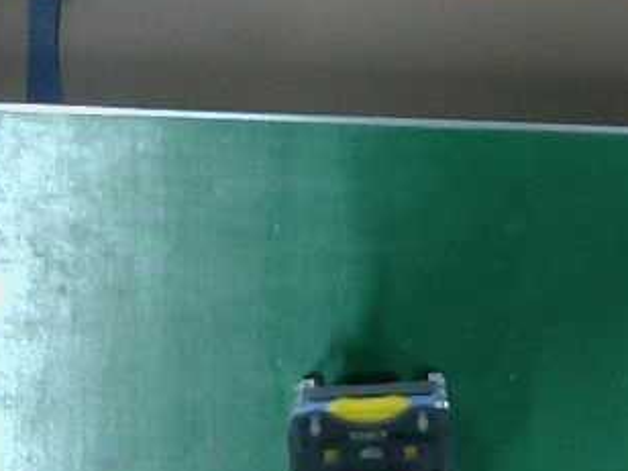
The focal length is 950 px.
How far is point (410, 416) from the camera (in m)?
0.181
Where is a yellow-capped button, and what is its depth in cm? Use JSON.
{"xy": [376, 410], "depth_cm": 18.1}
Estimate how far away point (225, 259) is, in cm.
19.6
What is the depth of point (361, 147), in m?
0.194
